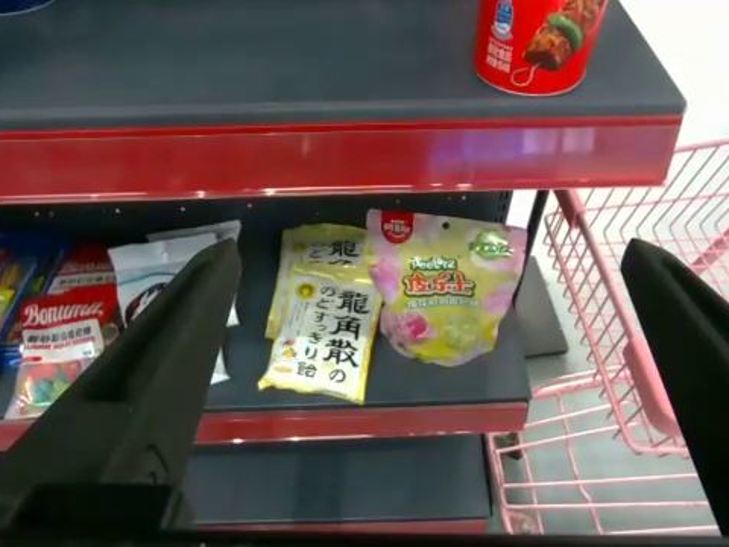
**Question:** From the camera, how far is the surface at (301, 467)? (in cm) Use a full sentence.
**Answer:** The surface at (301, 467) appears at a camera distance of 94.8 cm.

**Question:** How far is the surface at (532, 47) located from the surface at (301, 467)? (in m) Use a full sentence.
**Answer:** The distance from the surface at (532, 47) to the surface at (301, 467) is 0.872 m.

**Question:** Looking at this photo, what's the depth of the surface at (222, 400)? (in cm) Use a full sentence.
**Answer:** The surface at (222, 400) has a depth from the camera of 61.9 cm.

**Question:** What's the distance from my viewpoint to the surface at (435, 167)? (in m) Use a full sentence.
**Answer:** The range from the camera to the surface at (435, 167) is 0.283 m.

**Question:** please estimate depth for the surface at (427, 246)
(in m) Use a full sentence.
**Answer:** In camera coordinates, the surface at (427, 246) has a depth of 0.531 m.

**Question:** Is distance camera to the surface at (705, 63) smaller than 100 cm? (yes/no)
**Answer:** no

